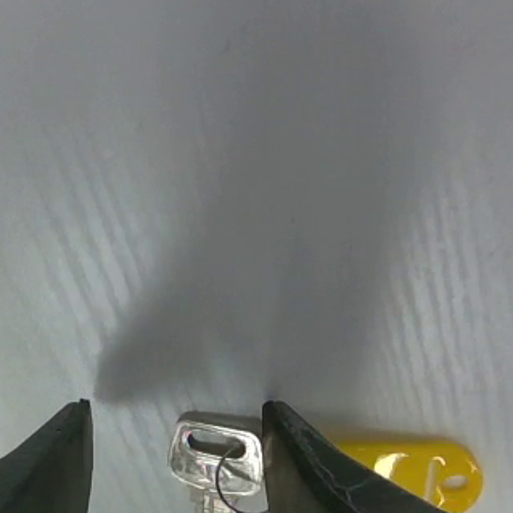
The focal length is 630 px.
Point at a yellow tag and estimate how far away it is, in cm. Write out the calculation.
Location: (414, 473)
Edge pixels: (375, 435), (480, 493)
Size in pixels = √((480 - 375)² + (493 - 435)²) = 120 px
Actual size ≈ 2.7 cm
Depth = focal length · actual size / size in pixels = 630 · 2.7 / 120 = 14.2 cm
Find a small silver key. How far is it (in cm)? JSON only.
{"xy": [209, 494], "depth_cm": 16.6}
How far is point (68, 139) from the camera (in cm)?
13.5
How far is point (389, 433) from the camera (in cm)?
14.9
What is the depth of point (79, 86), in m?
0.131
